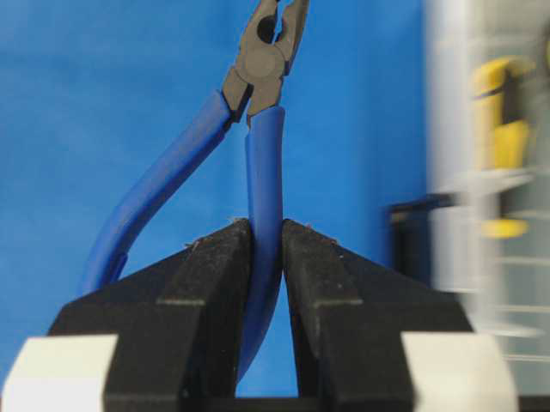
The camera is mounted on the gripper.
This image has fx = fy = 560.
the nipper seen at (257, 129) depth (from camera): 5.1 inches
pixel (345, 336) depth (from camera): 3.1 inches
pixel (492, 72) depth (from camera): 9.7 inches
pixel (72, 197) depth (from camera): 10.0 inches
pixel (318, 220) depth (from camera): 10.0 inches
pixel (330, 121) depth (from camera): 10.3 inches
